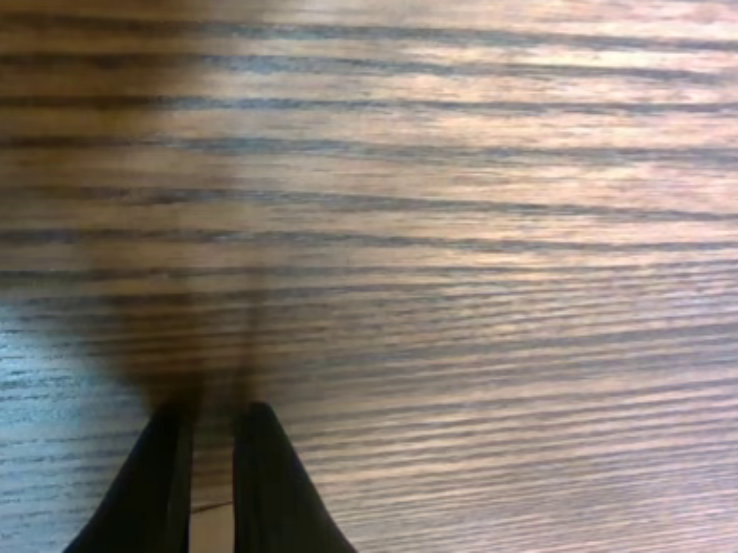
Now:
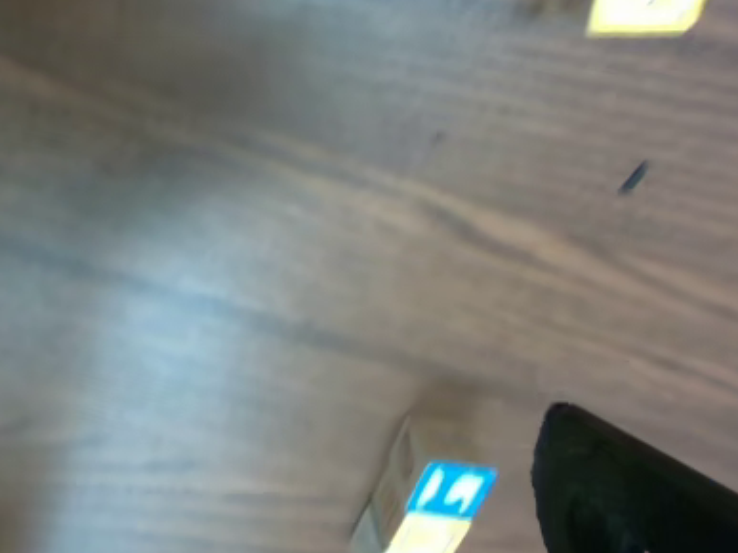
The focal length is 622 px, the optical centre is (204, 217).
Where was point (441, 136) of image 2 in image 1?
out of view
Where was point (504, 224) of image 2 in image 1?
out of view
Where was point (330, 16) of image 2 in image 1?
out of view
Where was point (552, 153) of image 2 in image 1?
out of view
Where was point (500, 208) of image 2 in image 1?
out of view
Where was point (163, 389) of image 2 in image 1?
out of view
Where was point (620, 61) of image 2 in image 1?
out of view
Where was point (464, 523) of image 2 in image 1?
out of view
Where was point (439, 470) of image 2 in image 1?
out of view
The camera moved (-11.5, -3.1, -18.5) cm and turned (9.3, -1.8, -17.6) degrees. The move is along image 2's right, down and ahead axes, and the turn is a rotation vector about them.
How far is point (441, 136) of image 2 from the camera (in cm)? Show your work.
Match in image 1: out of view, so can't triangulate
Estimated depth ≈ 22.6 cm
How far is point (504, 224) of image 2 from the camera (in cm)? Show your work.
Match in image 1: out of view, so can't triangulate
Estimated depth ≈ 24.1 cm
